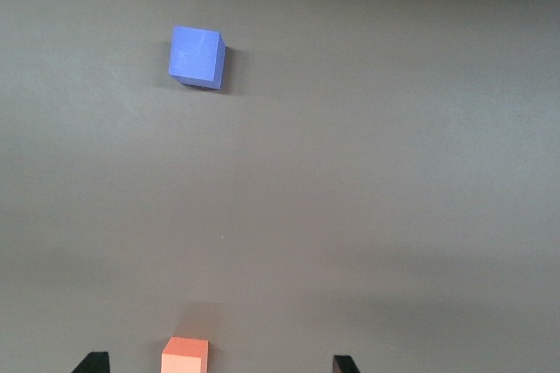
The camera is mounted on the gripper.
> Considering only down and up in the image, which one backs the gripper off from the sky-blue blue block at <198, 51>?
Down
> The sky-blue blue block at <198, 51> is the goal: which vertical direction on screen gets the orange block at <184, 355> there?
Up
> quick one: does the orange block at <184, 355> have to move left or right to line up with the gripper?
Right
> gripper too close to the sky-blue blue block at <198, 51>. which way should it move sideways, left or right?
Right
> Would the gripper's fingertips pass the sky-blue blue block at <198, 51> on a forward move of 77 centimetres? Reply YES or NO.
YES
